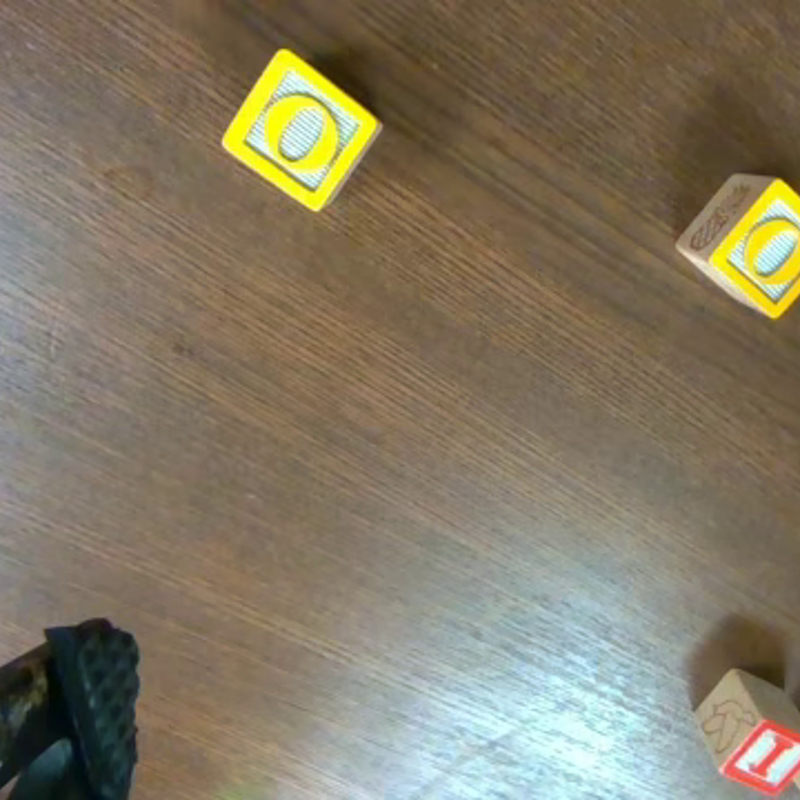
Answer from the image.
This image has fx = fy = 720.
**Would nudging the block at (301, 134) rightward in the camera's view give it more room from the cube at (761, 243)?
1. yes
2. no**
2. no

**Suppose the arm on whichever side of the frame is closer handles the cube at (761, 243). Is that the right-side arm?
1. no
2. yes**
2. yes

